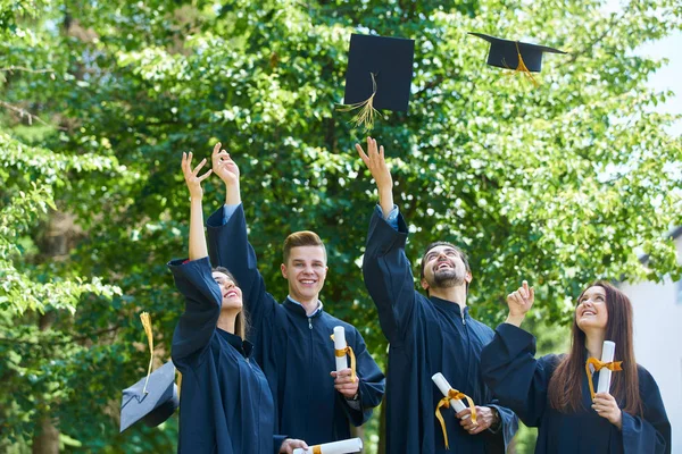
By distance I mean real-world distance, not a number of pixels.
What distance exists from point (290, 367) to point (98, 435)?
5959mm

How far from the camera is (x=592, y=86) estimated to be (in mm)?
10609

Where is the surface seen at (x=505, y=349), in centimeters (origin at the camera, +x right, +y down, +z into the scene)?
(73, 55, 452)

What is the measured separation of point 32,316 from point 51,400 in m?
4.33

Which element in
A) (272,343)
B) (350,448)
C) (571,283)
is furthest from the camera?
(571,283)

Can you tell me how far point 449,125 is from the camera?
9641mm

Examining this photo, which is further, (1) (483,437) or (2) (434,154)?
(2) (434,154)

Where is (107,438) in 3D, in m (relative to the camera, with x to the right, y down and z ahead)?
(-2.57, 2.33, 11.12)

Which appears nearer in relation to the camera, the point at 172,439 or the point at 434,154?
the point at 434,154

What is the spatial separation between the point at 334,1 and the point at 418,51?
1061mm

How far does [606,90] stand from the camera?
1030 cm

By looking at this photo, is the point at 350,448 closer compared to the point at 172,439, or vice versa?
the point at 350,448

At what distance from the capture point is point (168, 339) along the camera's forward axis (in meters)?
9.91

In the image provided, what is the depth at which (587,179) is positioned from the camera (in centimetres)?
912

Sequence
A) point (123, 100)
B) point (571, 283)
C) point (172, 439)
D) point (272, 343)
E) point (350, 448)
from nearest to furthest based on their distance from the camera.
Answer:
point (350, 448), point (272, 343), point (571, 283), point (123, 100), point (172, 439)

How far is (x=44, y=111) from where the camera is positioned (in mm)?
11109

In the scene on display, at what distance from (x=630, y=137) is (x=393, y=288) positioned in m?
5.35

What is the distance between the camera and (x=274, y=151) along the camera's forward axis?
9.27m

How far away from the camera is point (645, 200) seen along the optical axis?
920 centimetres

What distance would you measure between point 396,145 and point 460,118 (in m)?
0.68

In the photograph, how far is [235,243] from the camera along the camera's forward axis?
4895mm

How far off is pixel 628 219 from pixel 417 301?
497cm

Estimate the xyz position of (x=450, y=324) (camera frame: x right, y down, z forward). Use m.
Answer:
(0.54, 0.48, 4.97)
